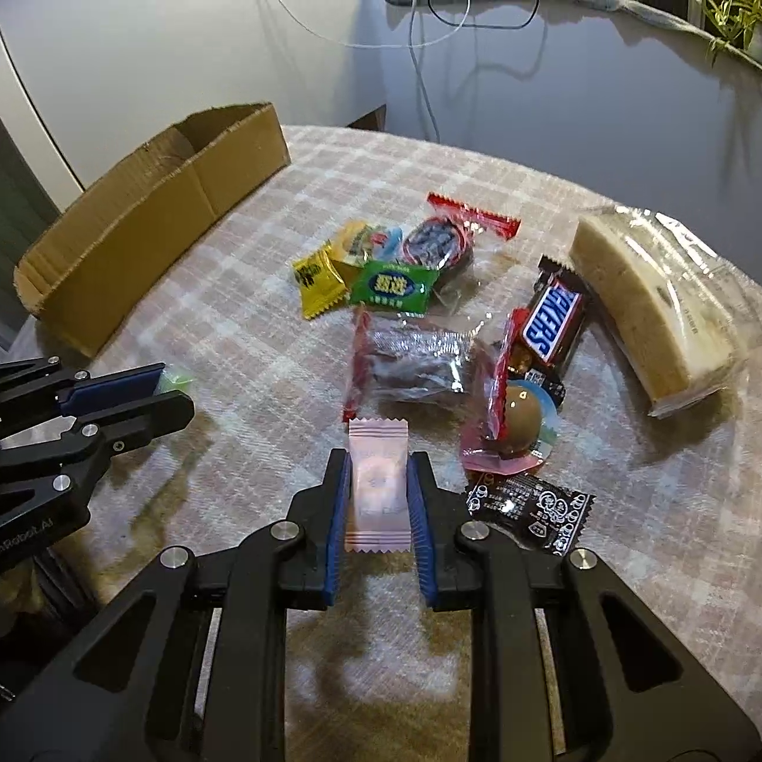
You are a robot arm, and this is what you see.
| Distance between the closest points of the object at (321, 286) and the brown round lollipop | 9.8 centimeters |
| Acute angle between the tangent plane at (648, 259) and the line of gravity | 86 degrees |
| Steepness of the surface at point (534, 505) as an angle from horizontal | 4 degrees |
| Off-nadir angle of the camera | 29 degrees |
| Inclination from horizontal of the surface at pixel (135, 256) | 85 degrees |
